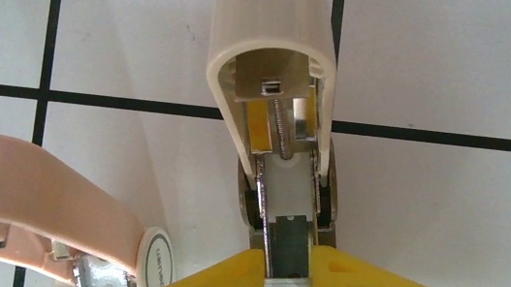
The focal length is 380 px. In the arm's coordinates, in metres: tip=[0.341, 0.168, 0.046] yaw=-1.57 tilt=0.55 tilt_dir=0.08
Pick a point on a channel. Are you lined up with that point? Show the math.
Channel: pixel (289, 239)
Where the gripper would land: (289, 257)
Gap right in the picture ≈ 0.000 m
Gap up in the picture ≈ 0.005 m
Picture right, in the arm's axes = (cos(yaw), sin(yaw)) = (cos(-1.57), sin(-1.57)) = (0.001, -1.000)
Picture up, in the arm's axes = (-sin(yaw), cos(yaw)) = (1.000, 0.001)
Move = gap right × picture right + gap up × picture up = 0.000 × (0.001, -1.000) + 0.005 × (1.000, 0.001) = (0.005, 0.000) m
Target = tip + move = (0.341, 0.168) + (0.005, 0.000) = (0.346, 0.168) m
Distance to move = √(0.005² + 0.000²) = 0.005 m
Lined up (within 0.02 m)? 0.005 < 0.02, so yes
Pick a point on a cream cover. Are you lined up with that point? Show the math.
Cream cover: pixel (271, 18)
Where the gripper would land: (289, 257)
Gap right in the picture ≈ 0.001 m
Gap up in the picture ≈ 0.048 m
Picture right, in the arm's axes = (cos(yaw), sin(yaw)) = (cos(-1.57), sin(-1.57)) = (0.001, -1.000)
Picture up, in the arm's axes = (-sin(yaw), cos(yaw)) = (1.000, 0.001)
Move = gap right × picture right + gap up × picture up = 0.001 × (0.001, -1.000) + 0.048 × (1.000, 0.001) = (0.048, -0.001) m
Target = tip + move = (0.341, 0.168) + (0.048, -0.001) = (0.389, 0.167) m
Distance to move = √(0.048² + (-0.001)²) = 0.048 m
Lined up (within 0.02 m)? 0.048 ≥ 0.02, so no
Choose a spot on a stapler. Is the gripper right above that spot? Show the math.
Stapler: pixel (277, 183)
Where the gripper would land: (289, 257)
Gap right in the picture ≈ -0.002 m
Gap up in the picture ≈ 0.021 m
Picture right, in the arm's axes = (cos(yaw), sin(yaw)) = (cos(-1.57), sin(-1.57)) = (0.001, -1.000)
Picture up, in the arm's axes = (-sin(yaw), cos(yaw)) = (1.000, 0.001)
Move = gap right × picture right + gap up × picture up = -0.002 × (0.001, -1.000) + 0.021 × (1.000, 0.001) = (0.021, 0.002) m
Target = tip + move = (0.341, 0.168) + (0.021, 0.002) = (0.362, 0.170) m
Distance to move = √(0.021² + 0.002²) = 0.021 m
Lined up (within 0.02 m)? 0.021 ≥ 0.02, so no
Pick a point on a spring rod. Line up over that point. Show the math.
Spring rod: pixel (281, 130)
Where the gripper would land: (289, 257)
Gap right in the picture ≈ 0.000 m
Gap up in the picture ≈ 0.033 m
Picture right, in the arm's axes = (cos(yaw), sin(yaw)) = (cos(-1.57), sin(-1.57)) = (0.001, -1.000)
Picture up, in the arm's axes = (-sin(yaw), cos(yaw)) = (1.000, 0.001)
Move = gap right × picture right + gap up × picture up = 0.000 × (0.001, -1.000) + 0.033 × (1.000, 0.001) = (0.033, 0.000) m
Target = tip + move = (0.341, 0.168) + (0.033, 0.000) = (0.374, 0.168) m
Distance to move = √(0.033² + 0.000²) = 0.033 m
Lined up to begin with (within 0.02 m)? 0.033 ≥ 0.02, so no
